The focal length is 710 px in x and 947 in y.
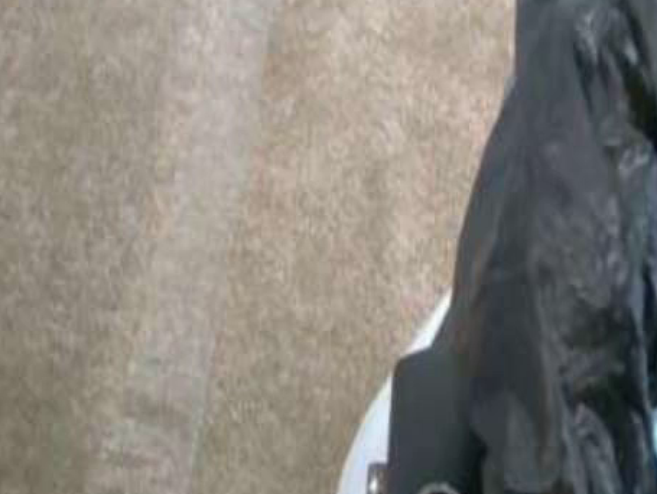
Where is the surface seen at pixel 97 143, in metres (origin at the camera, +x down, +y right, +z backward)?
(-0.052, -0.158, -0.529)

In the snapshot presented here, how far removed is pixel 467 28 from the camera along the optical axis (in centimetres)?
68.0

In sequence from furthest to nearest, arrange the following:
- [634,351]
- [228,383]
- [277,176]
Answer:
[277,176]
[228,383]
[634,351]

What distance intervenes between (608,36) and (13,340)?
0.423m

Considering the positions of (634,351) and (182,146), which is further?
(182,146)

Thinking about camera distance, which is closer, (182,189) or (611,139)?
(611,139)

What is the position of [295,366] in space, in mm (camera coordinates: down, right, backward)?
(60, -21, -478)

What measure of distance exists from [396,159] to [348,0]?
14.0 cm

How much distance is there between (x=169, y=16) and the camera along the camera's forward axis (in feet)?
1.970

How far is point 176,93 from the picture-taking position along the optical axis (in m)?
0.566

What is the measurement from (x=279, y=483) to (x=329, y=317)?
101mm

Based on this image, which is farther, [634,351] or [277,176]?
[277,176]

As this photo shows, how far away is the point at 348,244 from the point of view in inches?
20.97

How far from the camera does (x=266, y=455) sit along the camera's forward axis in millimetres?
445

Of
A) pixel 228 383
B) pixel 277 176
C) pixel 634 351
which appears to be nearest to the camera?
pixel 634 351

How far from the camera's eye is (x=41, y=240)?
0.486m

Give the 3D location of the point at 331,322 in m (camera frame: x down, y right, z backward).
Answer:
(0.041, 0.004, -0.499)

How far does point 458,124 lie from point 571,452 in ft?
1.793

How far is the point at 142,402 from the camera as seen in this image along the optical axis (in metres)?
0.447

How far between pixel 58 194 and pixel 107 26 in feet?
0.413

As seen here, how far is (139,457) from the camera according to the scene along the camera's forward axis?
1.414 ft

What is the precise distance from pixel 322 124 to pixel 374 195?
6.3 cm

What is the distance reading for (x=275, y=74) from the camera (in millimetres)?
598
